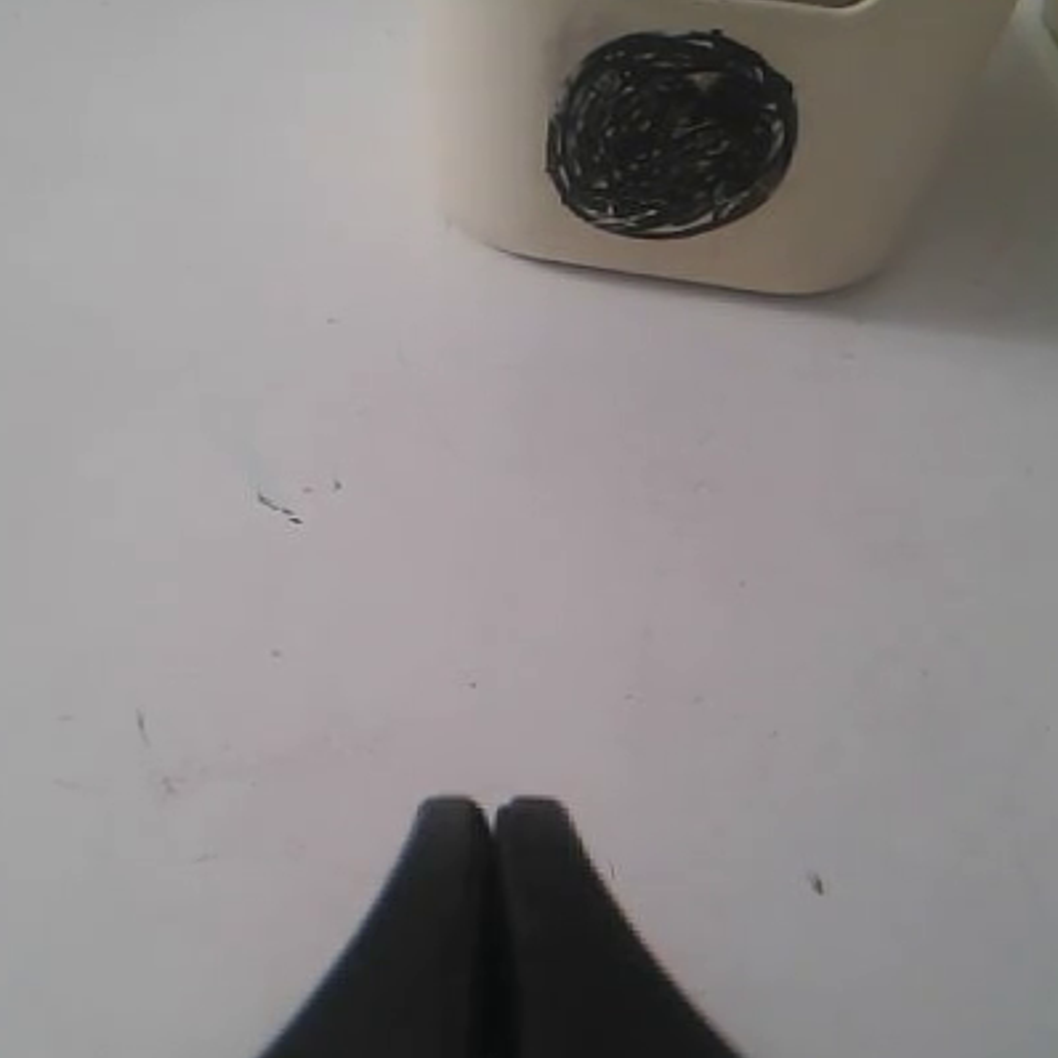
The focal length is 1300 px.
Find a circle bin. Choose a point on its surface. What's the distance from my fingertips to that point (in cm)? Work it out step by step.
Where the fingertips would meet: pixel (489, 893), depth ≈ 12.0 cm
Circle bin: pixel (716, 126), depth ≈ 26.8 cm
Ahead = object depth - fingertip depth = 26.8 - 12.0 = 14.8 cm
Right of the fingertips ≈ 4.8 cm
Down from the fingertips ≈ -11.7 cm
Total distance = √(ahead² + right² + down²) = √(14.8² + 4.8² + (-11.7)²) = 19.5 cm
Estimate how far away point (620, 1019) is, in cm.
8.0
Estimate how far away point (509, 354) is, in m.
0.300
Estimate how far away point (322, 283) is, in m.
0.314
